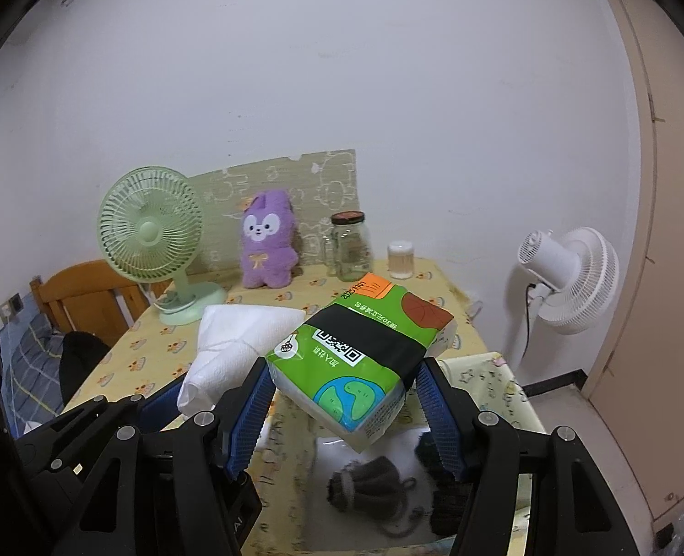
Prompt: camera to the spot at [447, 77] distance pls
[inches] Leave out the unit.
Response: 21

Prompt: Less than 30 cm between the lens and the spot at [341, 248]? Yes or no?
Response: No

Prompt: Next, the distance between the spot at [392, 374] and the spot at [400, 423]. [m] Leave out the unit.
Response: 0.18

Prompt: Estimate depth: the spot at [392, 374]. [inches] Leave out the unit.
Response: 4

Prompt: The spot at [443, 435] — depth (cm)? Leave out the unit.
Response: 8

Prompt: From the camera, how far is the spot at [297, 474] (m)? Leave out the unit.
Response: 0.19

